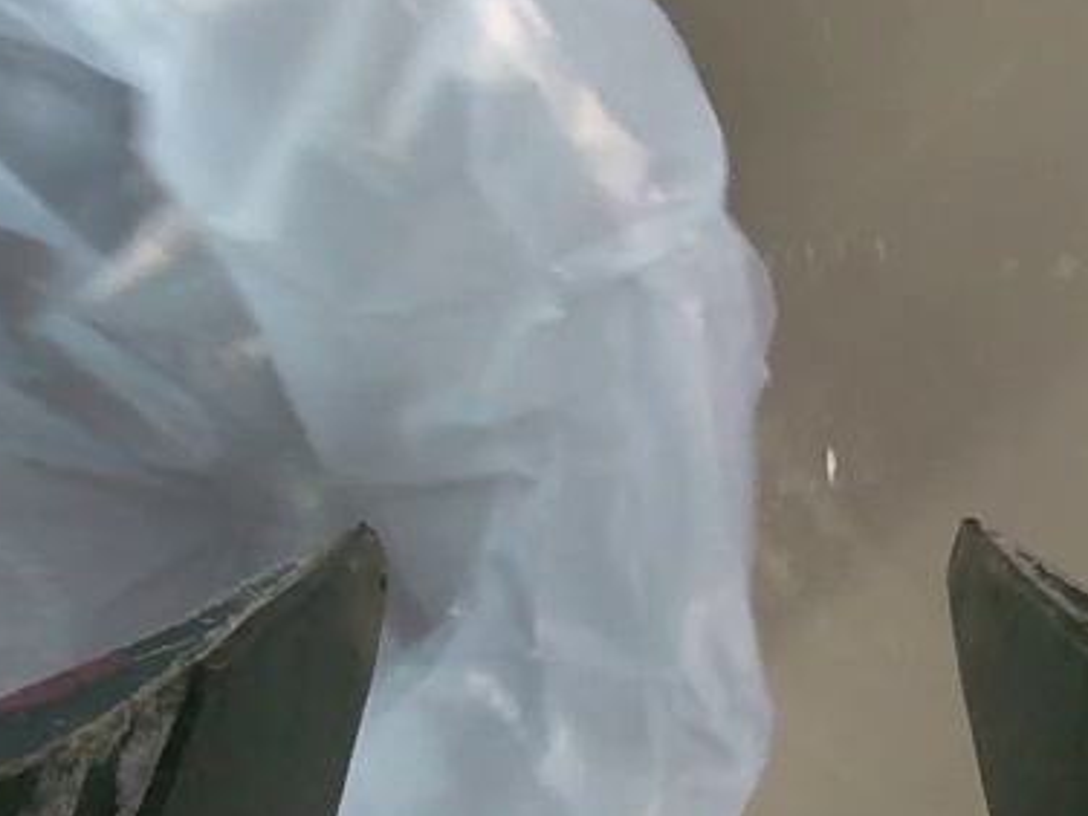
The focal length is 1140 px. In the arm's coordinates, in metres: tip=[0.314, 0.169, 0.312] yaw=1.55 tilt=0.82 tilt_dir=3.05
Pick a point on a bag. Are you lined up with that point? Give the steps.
Bag: pixel (247, 183)
Spot straight below the gripper: (651, 512)
Error right in the image ≈ -0.068 m
Error up in the image ≈ 0.054 m
Image right, in the arm's axes = (cos(yaw), sin(yaw)) = (cos(1.55), sin(1.55)) = (0.021, 1.000)
Image up, in the arm's axes = (-sin(yaw), cos(yaw)) = (-1.000, 0.021)
Move = error right * image right + error up * image up = -0.068 * (0.021, 1.000) + 0.054 * (-1.000, 0.021) = (-0.055, -0.067) m
New position = tip + move = (0.314, 0.169) + (-0.055, -0.067) = (0.259, 0.102) m
Distance to move = sqrt((-0.055)^2 + (-0.067)^2) = 0.087 m
Lined up (within 0.02 m)? 0.087 >= 0.02, so no
